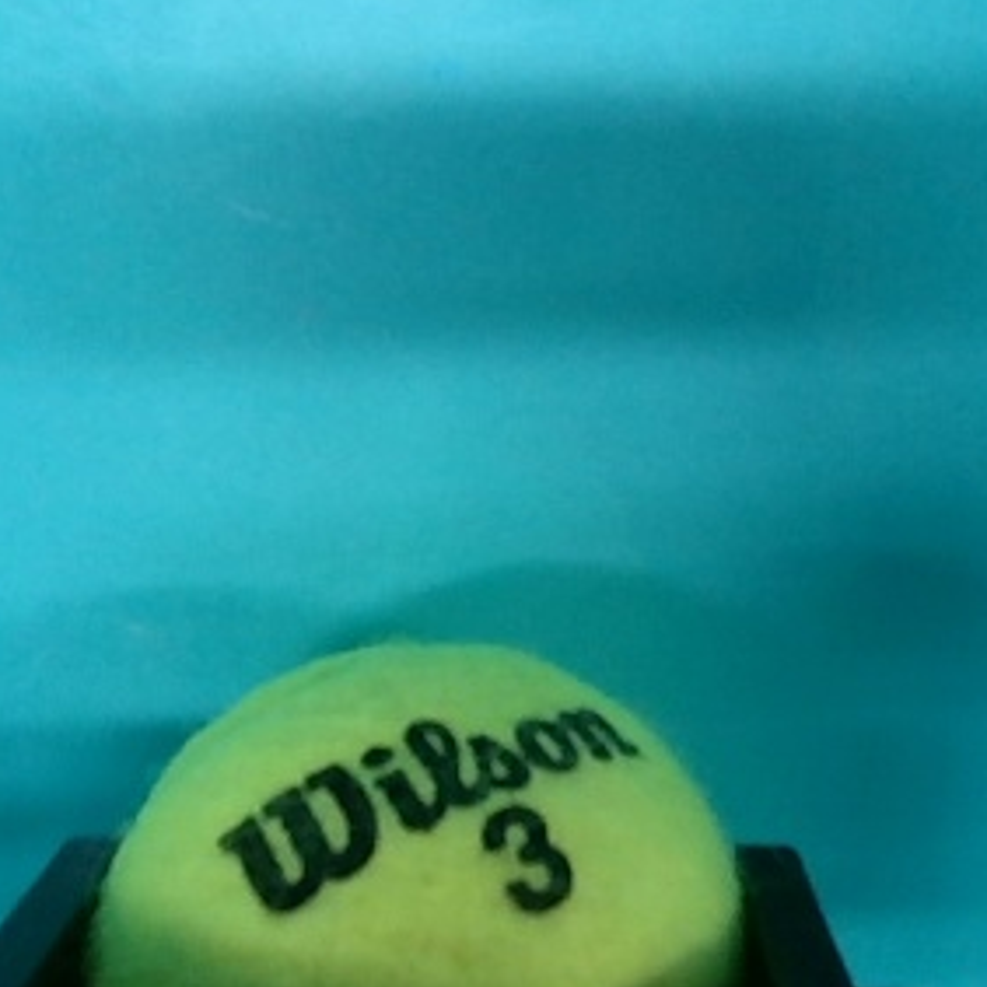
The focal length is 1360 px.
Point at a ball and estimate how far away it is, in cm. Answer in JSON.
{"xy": [418, 950], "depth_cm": 11.5}
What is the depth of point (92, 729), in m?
0.181
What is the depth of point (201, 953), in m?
0.118
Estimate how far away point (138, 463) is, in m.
0.171
